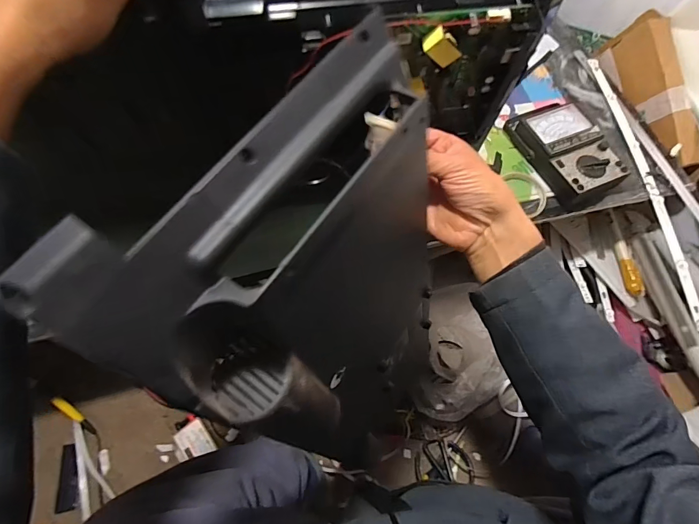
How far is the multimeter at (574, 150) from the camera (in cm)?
65.6
